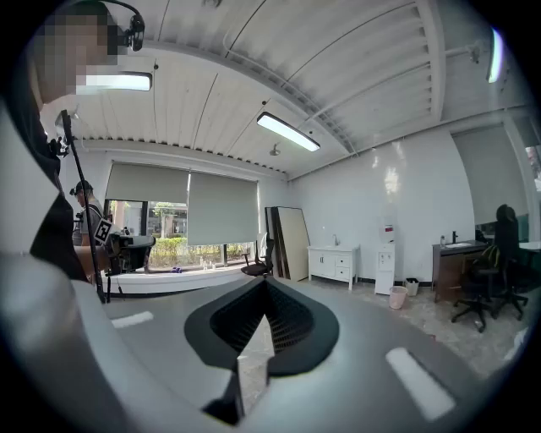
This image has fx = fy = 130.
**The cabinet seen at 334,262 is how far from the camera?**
2.241 meters

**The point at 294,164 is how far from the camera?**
3.219 meters

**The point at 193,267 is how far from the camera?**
2.327 meters

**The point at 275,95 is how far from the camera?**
1.135 meters

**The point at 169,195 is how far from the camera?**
2.154 meters

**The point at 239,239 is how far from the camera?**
2.934 meters

